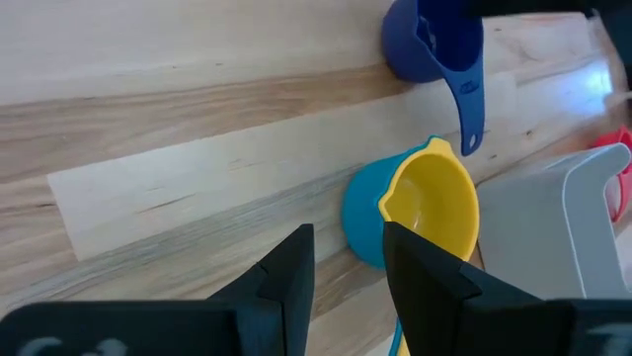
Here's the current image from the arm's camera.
Q: Report the distance the teal cup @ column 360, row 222 lies ahead of the fingertips along the gripper's heading. Don't use digits.
A: nine centimetres
Q: Which side would I find the teal cup on relative to my fingers, left or right?
A: right
